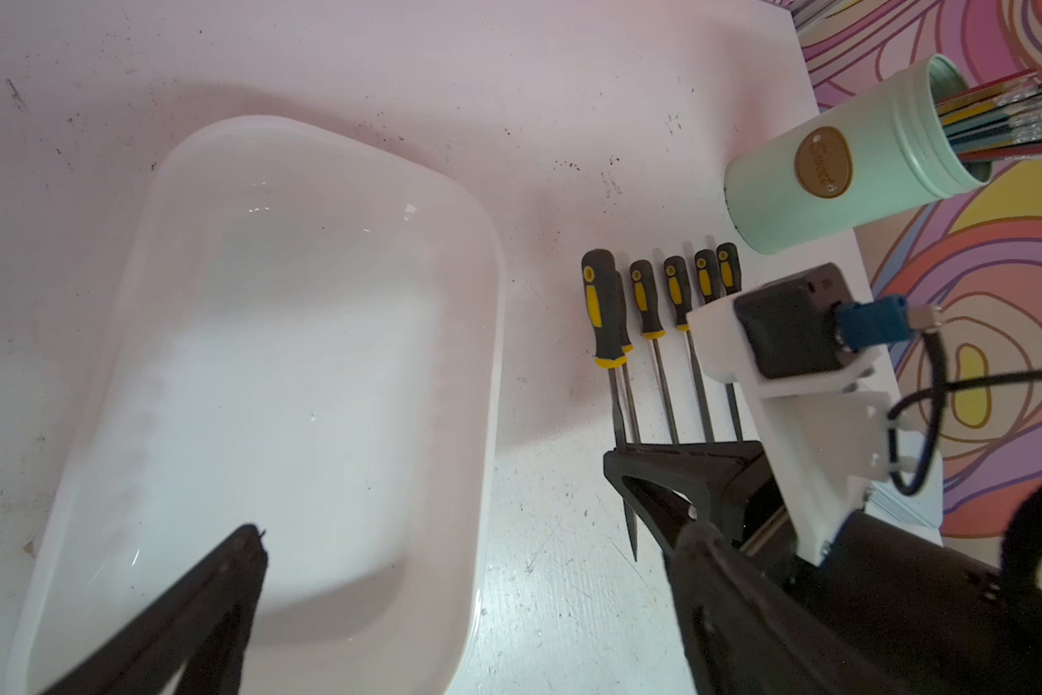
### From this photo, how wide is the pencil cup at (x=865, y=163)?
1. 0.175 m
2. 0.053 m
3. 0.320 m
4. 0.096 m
4

